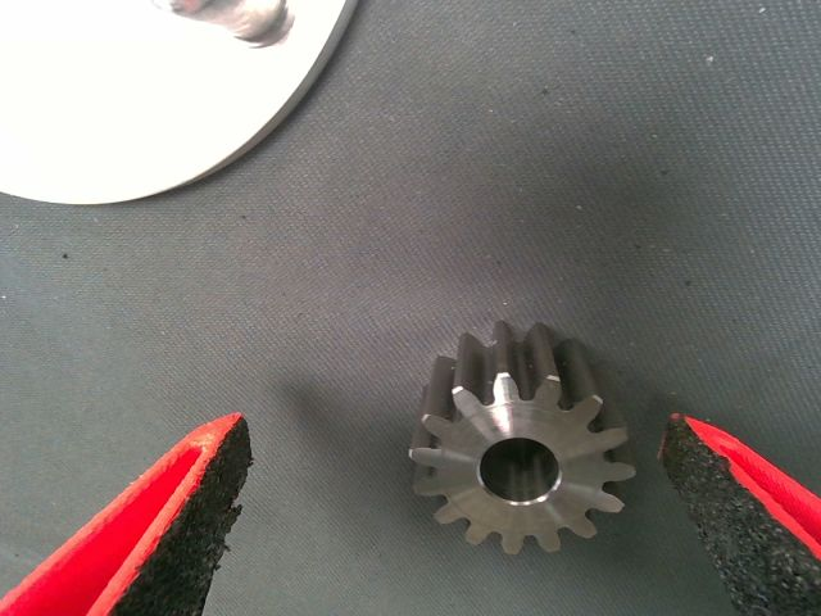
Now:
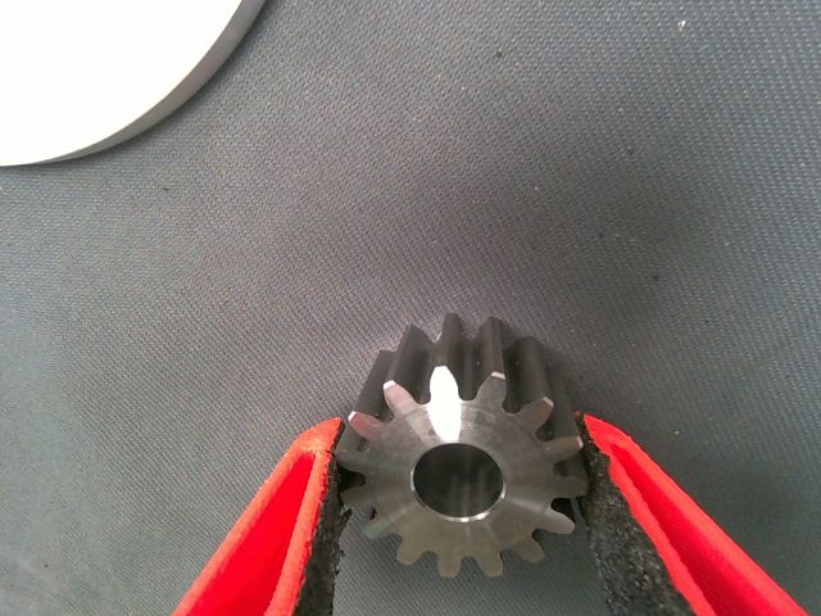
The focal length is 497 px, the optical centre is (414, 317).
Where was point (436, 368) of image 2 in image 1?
[499, 375]
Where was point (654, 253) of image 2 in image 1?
[686, 261]
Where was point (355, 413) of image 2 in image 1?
[428, 415]
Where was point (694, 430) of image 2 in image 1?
[724, 417]
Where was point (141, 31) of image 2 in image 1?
[228, 83]
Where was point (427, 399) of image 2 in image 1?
[491, 401]
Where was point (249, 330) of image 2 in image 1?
[319, 339]
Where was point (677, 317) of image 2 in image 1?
[708, 317]
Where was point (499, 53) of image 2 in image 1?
[545, 90]
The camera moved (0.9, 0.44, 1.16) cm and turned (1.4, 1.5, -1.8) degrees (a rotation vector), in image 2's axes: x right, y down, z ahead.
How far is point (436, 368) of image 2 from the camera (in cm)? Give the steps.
Same point in image 1: (499, 375)
Lens distortion: small
Corrected for the turn = (499, 375) rotated by (-1.4, -1.5, 1.8) degrees = (484, 390)
Shift in x = 484 − 436 = 48 px
Pixels from centre = 484 − 414 = 70 px
Depth = (focal length × move right − pixels from centre × move ahead) / shift = (497 × 0.9 − 70 × 1.16) / 48 = (447.3 − 81.2) / 48 = 366.1 / 48 = 7.6 cm
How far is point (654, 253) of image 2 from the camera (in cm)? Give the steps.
Same point in image 1: (686, 261)
Lens distortion: small
Corrected for the turn = (686, 261) rotated by (-1.4, -1.5, 1.8) degrees = (670, 282)
Shift in y = 282 − 253 = 29 px
Pixels from centre = 282 − 317 = -35 px
Depth = (focal length × move down − pixels from centre × move ahead) / shift = (497 × 0.44 − (-35) × 1.16) / 29 = (218.68 − (-40.6)) / 29 = 259.28 / 29 = 8.9 cm
